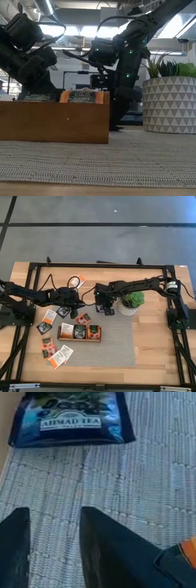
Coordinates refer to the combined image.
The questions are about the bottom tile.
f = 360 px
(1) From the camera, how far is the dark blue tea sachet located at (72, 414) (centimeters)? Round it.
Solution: 21 cm.
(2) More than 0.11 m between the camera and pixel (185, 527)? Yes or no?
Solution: Yes.
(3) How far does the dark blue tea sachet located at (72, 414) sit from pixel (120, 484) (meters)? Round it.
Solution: 0.05 m.
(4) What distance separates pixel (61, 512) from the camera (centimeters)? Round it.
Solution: 18 cm.
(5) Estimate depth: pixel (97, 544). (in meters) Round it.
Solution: 0.09 m.
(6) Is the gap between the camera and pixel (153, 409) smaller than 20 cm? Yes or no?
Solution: No.
